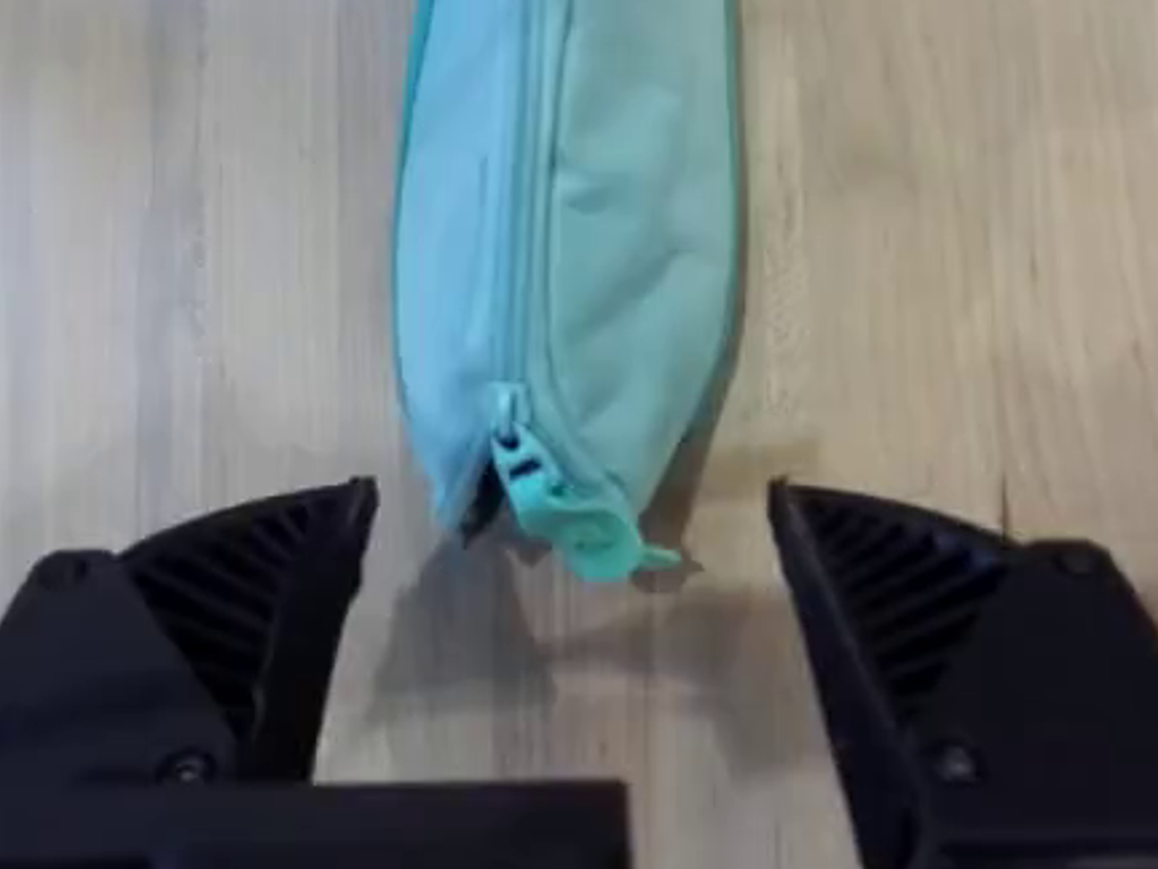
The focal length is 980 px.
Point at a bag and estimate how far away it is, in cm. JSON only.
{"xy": [566, 167], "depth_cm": 19.4}
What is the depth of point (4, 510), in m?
0.314
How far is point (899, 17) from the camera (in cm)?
26.8
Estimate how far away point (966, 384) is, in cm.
25.5
